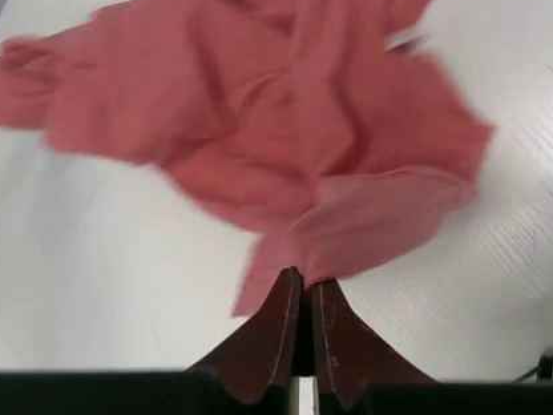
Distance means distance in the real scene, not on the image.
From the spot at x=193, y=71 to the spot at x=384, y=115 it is fifteen centimetres.
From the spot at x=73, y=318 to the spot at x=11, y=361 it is seventeen centimetres.
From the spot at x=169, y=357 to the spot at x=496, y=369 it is thirty-five centimetres.
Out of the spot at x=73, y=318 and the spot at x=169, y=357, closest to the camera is the spot at x=169, y=357.
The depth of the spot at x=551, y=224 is thirty-five centimetres.
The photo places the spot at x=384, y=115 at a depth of thirty-seven centimetres.
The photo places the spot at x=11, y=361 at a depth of seventy-six centimetres.
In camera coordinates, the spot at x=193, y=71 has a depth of forty-two centimetres.
